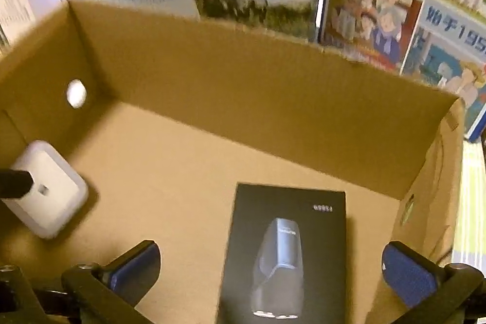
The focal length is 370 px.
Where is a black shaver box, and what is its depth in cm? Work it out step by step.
Position in the image: (284, 266)
Edges: (224, 263), (345, 272)
Size in the image = √((345 - 224)² + (272 - 263)²) = 121 px
True size ≈ 7.7 cm
Depth = focal length · true size / size in the image = 370 · 7.7 / 121 = 23.5 cm
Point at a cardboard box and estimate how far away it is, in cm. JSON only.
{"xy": [189, 110], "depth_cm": 32.4}
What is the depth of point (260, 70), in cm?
25.4
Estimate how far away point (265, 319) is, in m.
0.203
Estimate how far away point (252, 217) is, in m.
0.244
